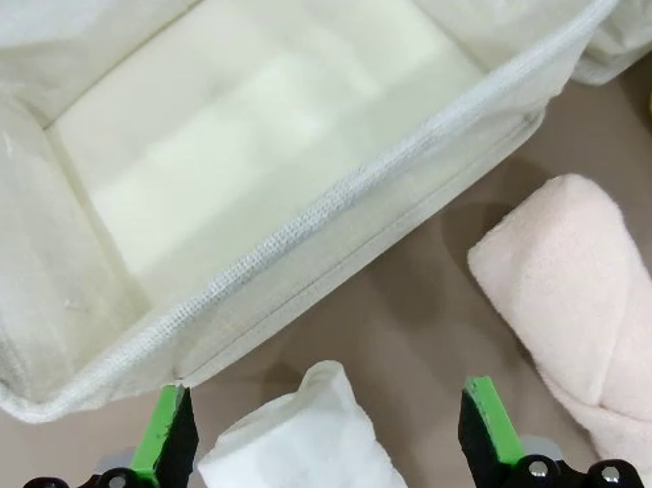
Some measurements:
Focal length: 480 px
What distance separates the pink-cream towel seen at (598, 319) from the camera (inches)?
7.2 inches

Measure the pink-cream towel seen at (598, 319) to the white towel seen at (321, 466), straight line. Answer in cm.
13.4 centimeters

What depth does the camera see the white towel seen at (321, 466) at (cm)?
18.2 centimeters

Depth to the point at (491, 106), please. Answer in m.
0.148 meters

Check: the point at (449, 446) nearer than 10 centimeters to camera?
no

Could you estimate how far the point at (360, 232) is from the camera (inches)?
8.0 inches

